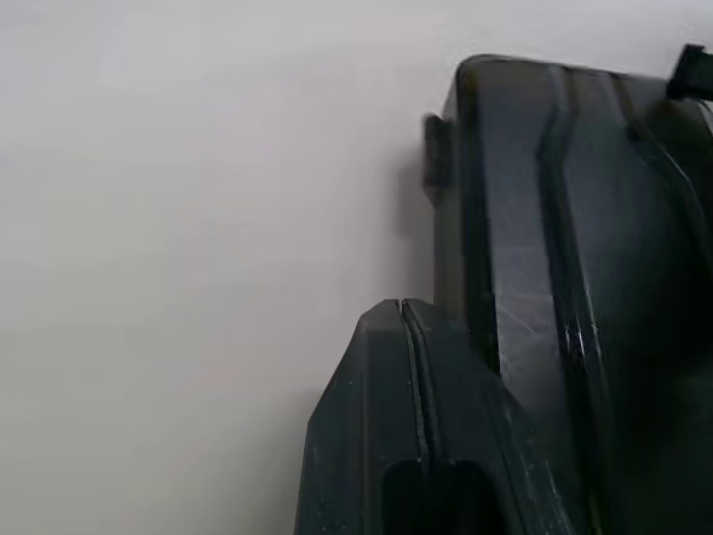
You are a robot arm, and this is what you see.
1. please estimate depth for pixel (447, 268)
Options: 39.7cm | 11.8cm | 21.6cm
11.8cm
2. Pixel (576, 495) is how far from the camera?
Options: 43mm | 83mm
83mm
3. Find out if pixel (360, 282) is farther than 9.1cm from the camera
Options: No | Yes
Yes
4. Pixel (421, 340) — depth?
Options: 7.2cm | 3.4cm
7.2cm
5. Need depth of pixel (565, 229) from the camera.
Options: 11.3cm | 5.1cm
11.3cm
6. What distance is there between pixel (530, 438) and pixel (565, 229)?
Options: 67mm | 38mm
67mm
